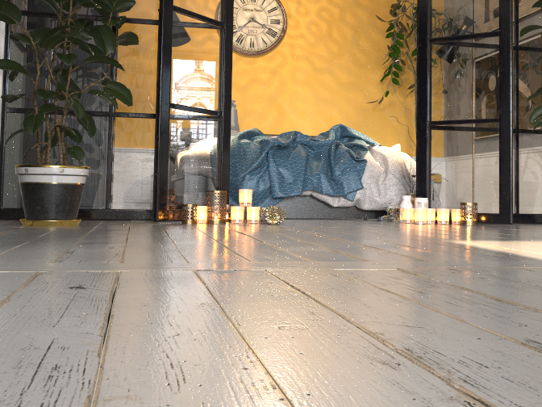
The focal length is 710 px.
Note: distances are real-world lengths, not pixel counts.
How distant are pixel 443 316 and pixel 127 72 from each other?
364 cm

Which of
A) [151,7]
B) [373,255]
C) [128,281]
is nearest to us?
[128,281]

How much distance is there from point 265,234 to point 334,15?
190 inches

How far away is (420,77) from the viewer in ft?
15.4

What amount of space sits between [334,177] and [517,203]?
127 centimetres

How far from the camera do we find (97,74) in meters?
4.32

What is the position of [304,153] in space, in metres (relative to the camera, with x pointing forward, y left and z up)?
(5.11, -0.24, 0.36)

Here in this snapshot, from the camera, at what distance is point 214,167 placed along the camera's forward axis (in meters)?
4.35

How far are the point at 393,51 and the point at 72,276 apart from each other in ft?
19.0

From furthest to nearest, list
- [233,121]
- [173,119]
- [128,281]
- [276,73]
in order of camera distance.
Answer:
[276,73] → [233,121] → [173,119] → [128,281]

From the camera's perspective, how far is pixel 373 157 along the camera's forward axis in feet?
17.6

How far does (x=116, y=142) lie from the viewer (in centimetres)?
435

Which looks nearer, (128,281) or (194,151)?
(128,281)

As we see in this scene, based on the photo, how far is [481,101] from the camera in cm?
446

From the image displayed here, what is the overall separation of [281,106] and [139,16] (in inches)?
119

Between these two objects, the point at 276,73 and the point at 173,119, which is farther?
the point at 276,73

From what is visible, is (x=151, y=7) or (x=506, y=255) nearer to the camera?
(x=506, y=255)

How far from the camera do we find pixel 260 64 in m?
7.18

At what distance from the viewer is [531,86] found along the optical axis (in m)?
4.85

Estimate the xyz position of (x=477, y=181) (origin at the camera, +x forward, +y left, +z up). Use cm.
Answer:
(448, -131, 14)

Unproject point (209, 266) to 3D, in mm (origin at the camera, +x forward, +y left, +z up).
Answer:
(1692, 143, -144)

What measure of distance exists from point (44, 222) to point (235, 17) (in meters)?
4.13

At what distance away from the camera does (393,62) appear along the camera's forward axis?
7058 millimetres
